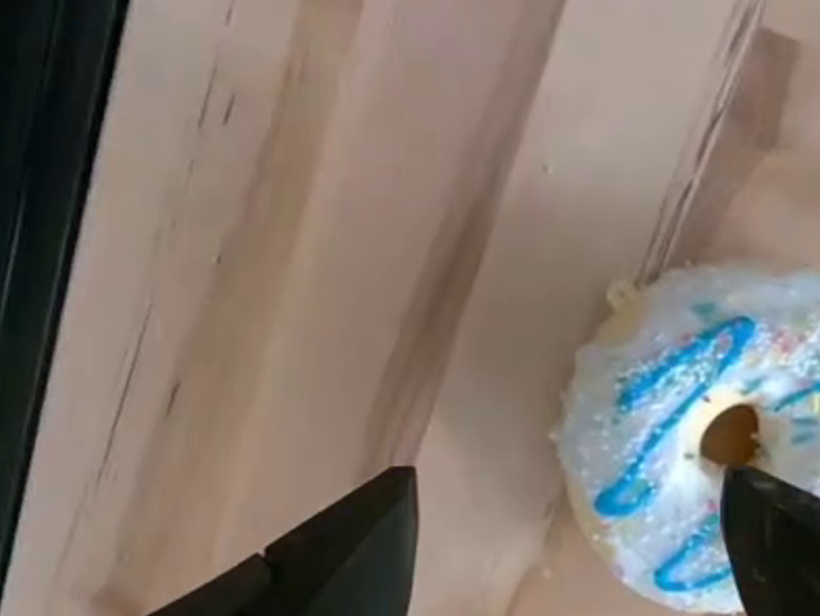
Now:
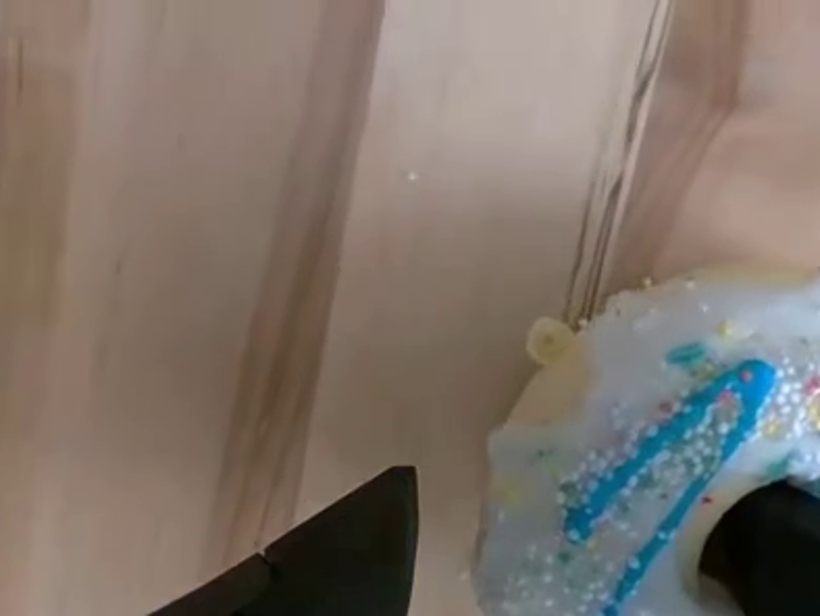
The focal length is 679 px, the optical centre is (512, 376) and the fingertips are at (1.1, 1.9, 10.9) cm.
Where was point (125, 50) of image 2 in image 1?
[374, 63]
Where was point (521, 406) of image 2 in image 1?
[598, 336]
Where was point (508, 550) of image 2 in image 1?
[584, 414]
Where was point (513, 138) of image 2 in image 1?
[622, 148]
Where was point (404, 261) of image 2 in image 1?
[537, 226]
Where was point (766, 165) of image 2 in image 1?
[783, 189]
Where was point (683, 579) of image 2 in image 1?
[688, 445]
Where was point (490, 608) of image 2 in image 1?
[570, 450]
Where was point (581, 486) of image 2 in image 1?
[630, 379]
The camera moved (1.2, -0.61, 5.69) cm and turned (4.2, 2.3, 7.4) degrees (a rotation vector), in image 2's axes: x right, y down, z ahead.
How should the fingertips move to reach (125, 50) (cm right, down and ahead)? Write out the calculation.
In image 1: (374, 63)
Lens distortion: small
With the camera's turn undone = (374, 63) rotated by (-4.2, -2.3, -7.4) degrees = (315, 140)
Disparity in x = 315 - 125 = 190 px
Pixels from centre = 315 - 512 = -197 px
Depth = (focal length * move right - pixels from centre * move ahead) / disparity = (679 * 1.2 - (-197) * 5.69) / 190 = (814.8 - (-1120.93)) / 190 = 1935.73 / 190 = 10.2 cm
Right of the camera = (x - centre x) * depth / focal length = (125 - 512) * 10.2 / 679 = -5.8 cm
Down from the camera = (y - centre y) * depth / focal length = (50 - 376) * 10.2 / 679 = -4.9 cm
Offset = (right, down, depth) - fingertips = (-5.8, -4.9, 10.2) - (1.1, 1.9, 10.9) = (-6.9, -6.8, -0.7) cm
Between the fingers? no
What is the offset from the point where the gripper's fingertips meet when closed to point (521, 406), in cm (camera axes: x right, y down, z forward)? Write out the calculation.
In image 1: (598, 336)
Lens distortion: small
With the camera's turn undone = (598, 336) rotated by (-4.2, -2.3, -7.4) degrees = (568, 377)
Disparity in x = 568 - 521 = 47 px
Pixels from centre = 568 - 512 = 56 px
Depth = (focal length * move right - pixels from centre * move ahead) / disparity = (679 * 1.2 - 56 * 5.69) / 47 = (814.8 - 318.64) / 47 = 496.16 / 47 = 10.6 cm
Right of the camera = (x - centre x) * depth / focal length = (521 - 512) * 10.6 / 679 = 0.1 cm
Down from the camera = (y - centre y) * depth / focal length = (406 - 376) * 10.6 / 679 = 0.5 cm
Offset = (right, down, depth) - fingertips = (0.1, 0.5, 10.6) - (1.1, 1.9, 10.9) = (-1.0, -1.4, -0.3) cm
Between the fingers? maybe
